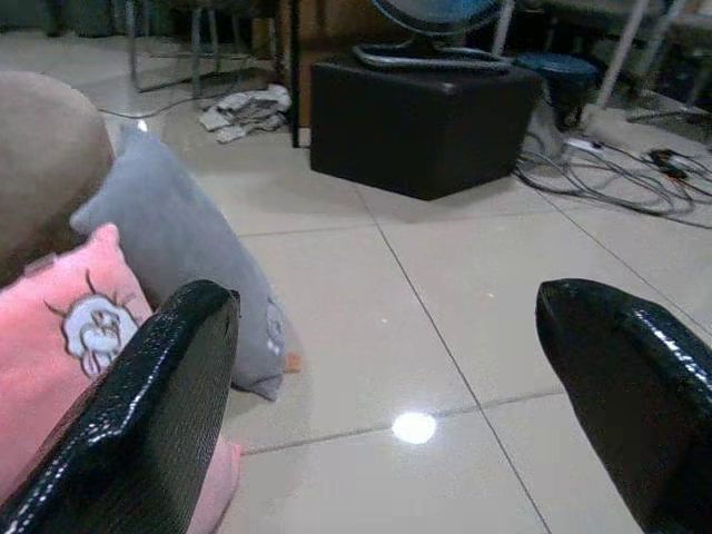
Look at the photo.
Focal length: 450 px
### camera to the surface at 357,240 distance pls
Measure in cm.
102.2 cm

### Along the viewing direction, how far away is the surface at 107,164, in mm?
594 mm

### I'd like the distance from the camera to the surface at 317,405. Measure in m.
0.685 m

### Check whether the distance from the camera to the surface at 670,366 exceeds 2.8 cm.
yes

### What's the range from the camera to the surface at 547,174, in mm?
1364 mm

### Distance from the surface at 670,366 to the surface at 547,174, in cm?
143.7 cm

